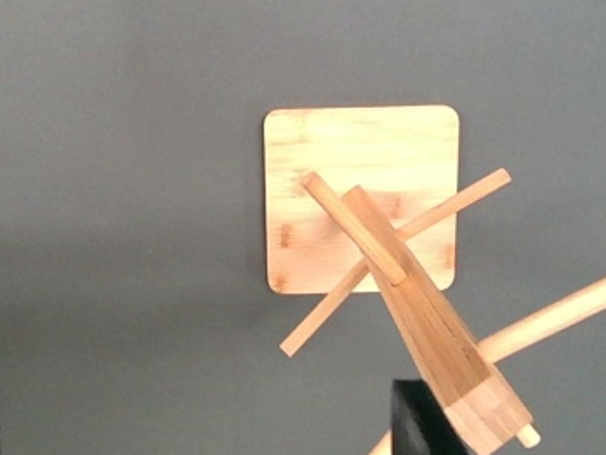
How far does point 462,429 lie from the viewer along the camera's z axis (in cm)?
26.4

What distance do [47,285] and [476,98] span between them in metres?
0.407

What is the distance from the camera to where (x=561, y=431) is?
2.180 feet

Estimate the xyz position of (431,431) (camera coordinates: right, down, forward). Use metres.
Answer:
(0.023, 0.038, 0.132)

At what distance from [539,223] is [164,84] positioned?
1.129ft

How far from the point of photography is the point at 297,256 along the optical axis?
1.943 ft

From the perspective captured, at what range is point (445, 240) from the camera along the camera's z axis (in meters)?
0.594

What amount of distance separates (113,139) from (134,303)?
0.487 feet

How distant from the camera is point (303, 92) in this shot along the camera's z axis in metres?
0.561

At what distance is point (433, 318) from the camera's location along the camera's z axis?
0.314 meters

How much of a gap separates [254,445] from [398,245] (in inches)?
12.69

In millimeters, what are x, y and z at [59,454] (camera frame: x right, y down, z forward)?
(-230, 215, 633)

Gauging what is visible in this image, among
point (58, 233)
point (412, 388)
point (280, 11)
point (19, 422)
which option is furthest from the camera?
point (19, 422)

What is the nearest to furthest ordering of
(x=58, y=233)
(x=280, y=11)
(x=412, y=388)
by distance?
(x=412, y=388) < (x=280, y=11) < (x=58, y=233)

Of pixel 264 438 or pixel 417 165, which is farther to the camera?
pixel 264 438

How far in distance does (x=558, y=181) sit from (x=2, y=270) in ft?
1.613

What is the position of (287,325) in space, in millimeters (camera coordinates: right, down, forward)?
(-16, 87, 616)

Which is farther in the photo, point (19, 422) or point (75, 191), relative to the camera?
point (19, 422)

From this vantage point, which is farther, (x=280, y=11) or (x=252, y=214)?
(x=252, y=214)

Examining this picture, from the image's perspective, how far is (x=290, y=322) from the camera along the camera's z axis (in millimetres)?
615

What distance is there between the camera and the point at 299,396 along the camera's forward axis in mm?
635

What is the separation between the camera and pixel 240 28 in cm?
54.2

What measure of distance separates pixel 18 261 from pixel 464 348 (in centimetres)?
43.5
